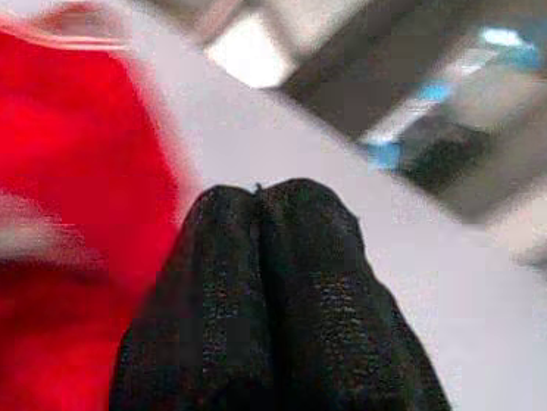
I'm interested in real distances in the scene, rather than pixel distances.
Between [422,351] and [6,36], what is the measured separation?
0.245m

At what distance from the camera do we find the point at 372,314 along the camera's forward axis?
67 mm

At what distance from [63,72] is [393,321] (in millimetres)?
235

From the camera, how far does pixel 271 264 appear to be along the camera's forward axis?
76 millimetres

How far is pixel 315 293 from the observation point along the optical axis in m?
0.068

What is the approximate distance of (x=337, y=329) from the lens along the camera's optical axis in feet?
0.211

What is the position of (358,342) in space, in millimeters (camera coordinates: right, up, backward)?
(8, -14, -63)

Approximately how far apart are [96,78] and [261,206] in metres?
0.210

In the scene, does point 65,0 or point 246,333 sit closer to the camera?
point 246,333

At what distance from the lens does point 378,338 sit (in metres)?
0.064

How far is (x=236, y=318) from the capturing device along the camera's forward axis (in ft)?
0.212

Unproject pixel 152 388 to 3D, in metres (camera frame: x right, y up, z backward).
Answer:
(-0.013, -0.019, -0.062)

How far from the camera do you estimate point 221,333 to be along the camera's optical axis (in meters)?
0.062

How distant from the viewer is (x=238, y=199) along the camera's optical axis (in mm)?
87

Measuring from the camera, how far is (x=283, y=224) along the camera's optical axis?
0.265 ft

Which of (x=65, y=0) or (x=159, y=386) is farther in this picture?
(x=65, y=0)

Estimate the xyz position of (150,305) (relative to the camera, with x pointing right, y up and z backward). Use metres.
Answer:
(-0.015, -0.012, -0.071)

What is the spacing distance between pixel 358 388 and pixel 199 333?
0.016 metres

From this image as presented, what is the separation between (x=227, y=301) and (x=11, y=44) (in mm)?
231
